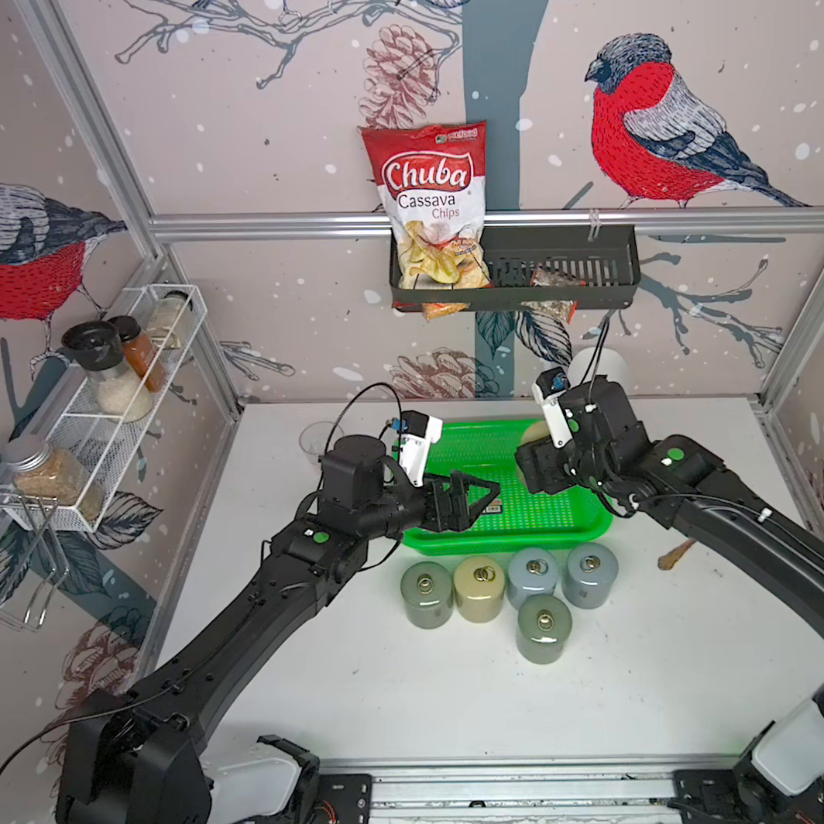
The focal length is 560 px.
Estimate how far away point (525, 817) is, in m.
0.736
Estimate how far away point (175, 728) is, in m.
0.407
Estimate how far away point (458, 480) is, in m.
0.667
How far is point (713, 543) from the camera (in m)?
0.514
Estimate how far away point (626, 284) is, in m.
0.938
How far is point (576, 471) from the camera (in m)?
0.646
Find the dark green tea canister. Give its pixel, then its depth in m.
(427, 587), 0.848 m
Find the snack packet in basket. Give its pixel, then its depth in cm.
(541, 277), 92.5 cm
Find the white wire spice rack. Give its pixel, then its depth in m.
(165, 321), 0.854 m
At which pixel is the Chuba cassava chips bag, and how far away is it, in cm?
(442, 244), 87.5 cm
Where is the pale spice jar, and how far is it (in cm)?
(167, 324), 85.1 cm
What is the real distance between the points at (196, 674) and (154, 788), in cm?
7.9
